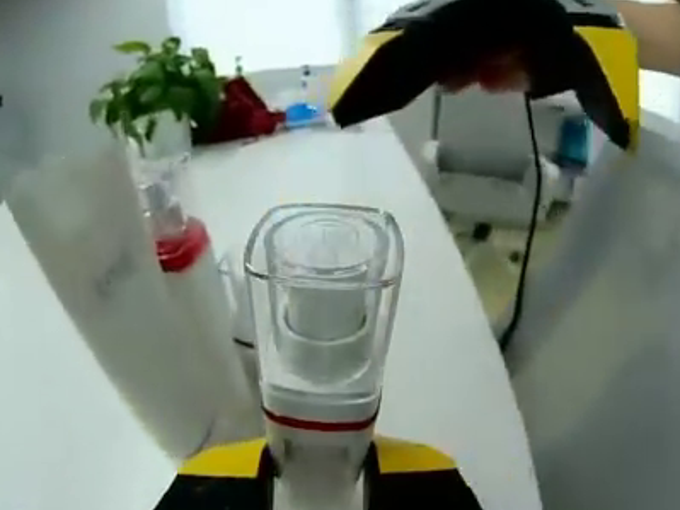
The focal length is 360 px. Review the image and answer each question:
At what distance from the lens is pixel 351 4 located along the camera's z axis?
1889 millimetres

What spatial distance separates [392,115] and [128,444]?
2.396 m

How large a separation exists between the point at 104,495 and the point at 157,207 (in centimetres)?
18.1

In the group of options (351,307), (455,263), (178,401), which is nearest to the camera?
(351,307)

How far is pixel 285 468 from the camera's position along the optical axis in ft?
0.289

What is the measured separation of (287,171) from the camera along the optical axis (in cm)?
67.7

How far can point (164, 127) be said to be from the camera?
0.815m

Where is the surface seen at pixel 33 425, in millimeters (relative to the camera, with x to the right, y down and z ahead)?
(-236, 133, 182)

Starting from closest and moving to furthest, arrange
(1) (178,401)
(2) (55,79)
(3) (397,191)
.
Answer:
(1) (178,401) → (3) (397,191) → (2) (55,79)

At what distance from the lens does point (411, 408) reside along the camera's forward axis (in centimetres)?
22.3

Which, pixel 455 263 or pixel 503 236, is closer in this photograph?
pixel 455 263

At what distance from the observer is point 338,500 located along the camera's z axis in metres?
0.097

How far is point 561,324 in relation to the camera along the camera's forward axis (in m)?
0.229

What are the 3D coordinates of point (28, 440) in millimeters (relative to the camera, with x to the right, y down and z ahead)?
(-232, 141, 168)

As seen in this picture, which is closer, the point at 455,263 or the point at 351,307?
the point at 351,307

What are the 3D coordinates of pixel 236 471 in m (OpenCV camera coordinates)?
(-0.026, 0.056, 0.079)

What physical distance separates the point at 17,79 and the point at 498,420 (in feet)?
11.608

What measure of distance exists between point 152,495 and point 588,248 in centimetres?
33.3

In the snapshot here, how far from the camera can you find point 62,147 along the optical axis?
2.191 m

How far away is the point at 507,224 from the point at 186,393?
152.7 cm

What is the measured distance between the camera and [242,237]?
439 millimetres

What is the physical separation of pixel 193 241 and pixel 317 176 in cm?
49.3
